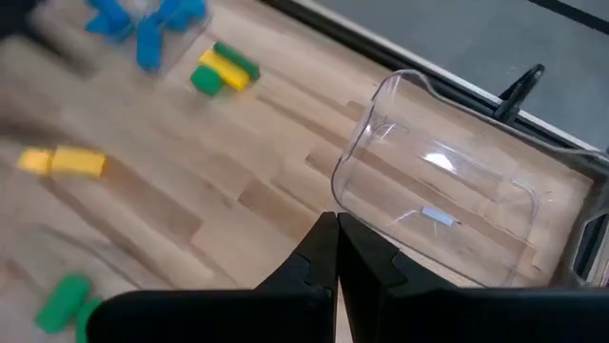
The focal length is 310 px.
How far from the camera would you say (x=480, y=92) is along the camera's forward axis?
16.80 inches

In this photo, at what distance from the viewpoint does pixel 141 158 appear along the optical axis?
0.426 metres

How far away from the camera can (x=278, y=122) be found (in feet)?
1.421

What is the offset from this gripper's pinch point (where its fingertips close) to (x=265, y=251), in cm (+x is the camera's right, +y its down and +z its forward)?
(-6.8, 8.0, 27.7)

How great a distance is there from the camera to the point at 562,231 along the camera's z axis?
14.93 inches

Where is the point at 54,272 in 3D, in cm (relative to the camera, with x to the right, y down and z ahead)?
(-32.4, 12.6, 38.8)

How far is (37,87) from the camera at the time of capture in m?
0.464

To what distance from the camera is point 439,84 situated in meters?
0.427

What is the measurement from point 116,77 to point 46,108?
11.0cm

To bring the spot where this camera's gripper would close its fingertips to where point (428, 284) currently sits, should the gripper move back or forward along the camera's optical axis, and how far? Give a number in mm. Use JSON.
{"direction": "back", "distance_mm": 49}

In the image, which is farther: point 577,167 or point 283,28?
point 283,28

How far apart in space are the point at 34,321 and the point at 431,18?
1.757 m

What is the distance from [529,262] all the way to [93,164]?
1.864ft

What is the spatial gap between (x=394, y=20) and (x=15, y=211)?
5.247ft

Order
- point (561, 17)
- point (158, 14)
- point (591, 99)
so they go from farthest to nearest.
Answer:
point (561, 17), point (591, 99), point (158, 14)

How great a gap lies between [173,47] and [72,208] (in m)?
0.270

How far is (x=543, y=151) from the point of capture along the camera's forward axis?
15.92 inches

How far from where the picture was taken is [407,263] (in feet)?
0.227

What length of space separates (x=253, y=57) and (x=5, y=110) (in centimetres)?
37.5

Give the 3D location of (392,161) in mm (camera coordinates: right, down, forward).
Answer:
(108, -14, 412)

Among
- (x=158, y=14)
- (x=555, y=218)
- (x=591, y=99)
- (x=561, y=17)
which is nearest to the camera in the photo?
(x=555, y=218)

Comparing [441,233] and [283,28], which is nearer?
[441,233]

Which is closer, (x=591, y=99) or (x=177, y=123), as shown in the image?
(x=177, y=123)

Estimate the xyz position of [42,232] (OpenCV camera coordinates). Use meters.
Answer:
(-0.353, 0.078, 0.403)

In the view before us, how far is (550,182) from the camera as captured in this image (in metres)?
0.396

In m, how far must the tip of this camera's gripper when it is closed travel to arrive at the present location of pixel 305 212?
0.291

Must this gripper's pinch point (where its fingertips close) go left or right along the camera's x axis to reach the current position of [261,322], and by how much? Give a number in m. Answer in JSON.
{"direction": "left", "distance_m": 0.016}
